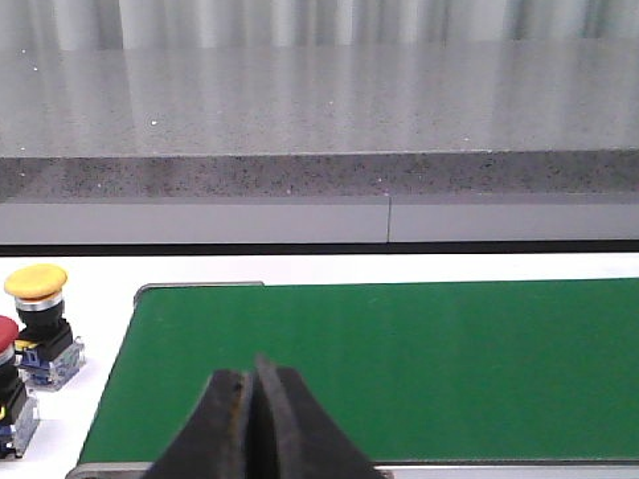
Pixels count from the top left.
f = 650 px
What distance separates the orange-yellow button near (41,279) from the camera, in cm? Maybe 40.2 centimetres.
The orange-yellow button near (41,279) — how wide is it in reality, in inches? Around 1.4 inches, I'd say.
